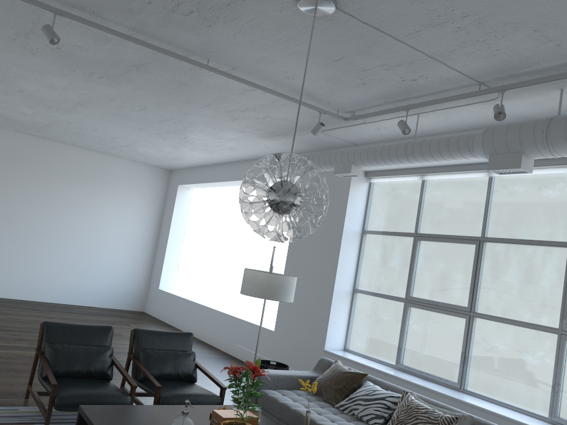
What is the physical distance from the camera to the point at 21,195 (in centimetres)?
1054

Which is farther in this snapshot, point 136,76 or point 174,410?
point 136,76

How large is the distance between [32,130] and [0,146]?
901 millimetres

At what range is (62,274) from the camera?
1098 centimetres

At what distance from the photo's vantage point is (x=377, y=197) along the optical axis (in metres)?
16.3

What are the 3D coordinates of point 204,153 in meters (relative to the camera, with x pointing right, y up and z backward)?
(-1.37, 1.03, -9.36)

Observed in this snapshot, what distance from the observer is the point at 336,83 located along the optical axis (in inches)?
191

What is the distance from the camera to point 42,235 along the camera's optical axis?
10.8m

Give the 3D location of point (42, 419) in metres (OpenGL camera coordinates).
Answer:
(-1.92, -1.65, -4.27)

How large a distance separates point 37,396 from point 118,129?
500 cm

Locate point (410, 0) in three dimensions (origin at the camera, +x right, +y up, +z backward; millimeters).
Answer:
(758, 1268, -3231)

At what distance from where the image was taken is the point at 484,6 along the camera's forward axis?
10.4 feet

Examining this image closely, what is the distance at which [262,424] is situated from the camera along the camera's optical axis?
384cm

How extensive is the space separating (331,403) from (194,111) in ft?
12.5

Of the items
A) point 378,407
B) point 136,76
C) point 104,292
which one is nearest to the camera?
point 378,407

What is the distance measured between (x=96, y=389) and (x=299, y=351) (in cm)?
337

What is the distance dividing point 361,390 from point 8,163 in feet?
28.6

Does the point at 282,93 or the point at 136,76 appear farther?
the point at 136,76

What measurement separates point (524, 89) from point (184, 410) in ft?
11.3

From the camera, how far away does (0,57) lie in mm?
5760

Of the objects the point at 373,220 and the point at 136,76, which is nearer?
the point at 136,76

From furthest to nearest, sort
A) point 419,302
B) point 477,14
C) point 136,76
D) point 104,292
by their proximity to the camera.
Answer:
point 104,292 > point 419,302 > point 136,76 > point 477,14

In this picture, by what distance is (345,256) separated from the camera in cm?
692
